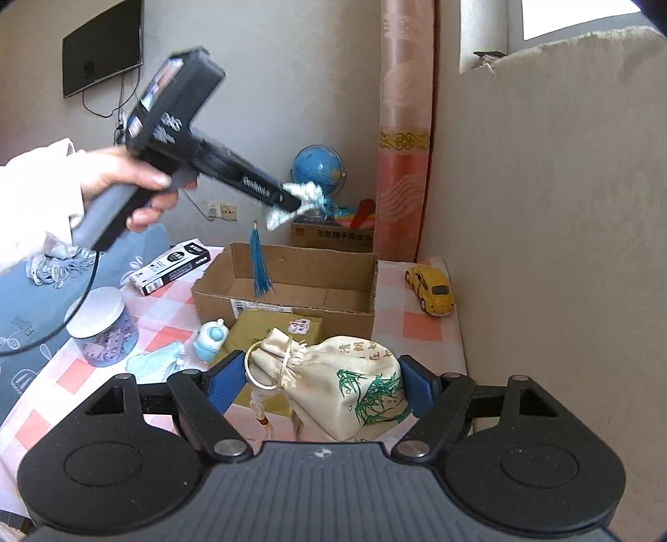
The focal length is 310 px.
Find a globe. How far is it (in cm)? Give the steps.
Pixel: (318, 164)
Endpoints: (295, 157), (345, 179)
Apparent size = sqrt((345 - 295)^2 + (179 - 157)^2) = 55 px
Real size: about 20.5 cm
Depth = focal length * real size / apparent size = 310 * 20.5 / 55 = 115.5 cm
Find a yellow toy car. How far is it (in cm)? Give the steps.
Pixel: (429, 283)
Endpoints: (417, 297), (448, 281)
Apparent size = sqrt((448 - 417)^2 + (297 - 281)^2) = 35 px
Real size: about 5.2 cm
Depth = focal length * real size / apparent size = 310 * 5.2 / 35 = 46.1 cm
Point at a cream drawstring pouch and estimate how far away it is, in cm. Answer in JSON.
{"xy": [341, 385], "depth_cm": 11.6}
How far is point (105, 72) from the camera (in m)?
0.985
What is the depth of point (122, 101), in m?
1.170
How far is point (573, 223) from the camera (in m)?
0.157
